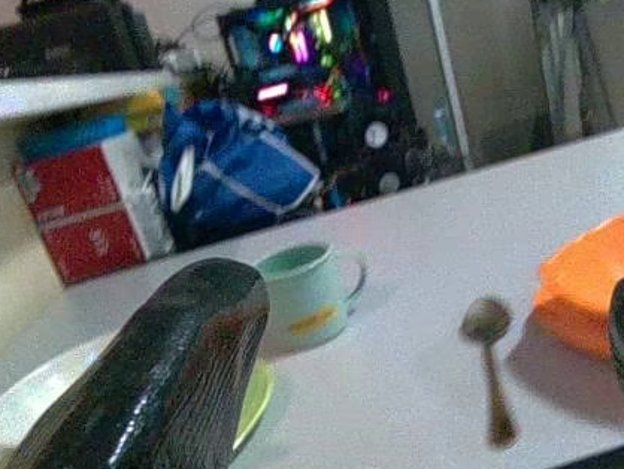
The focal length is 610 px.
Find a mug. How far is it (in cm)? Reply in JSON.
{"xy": [311, 303], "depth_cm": 53.0}
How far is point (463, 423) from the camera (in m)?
0.390
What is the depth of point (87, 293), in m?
0.876
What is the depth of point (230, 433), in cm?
8.8
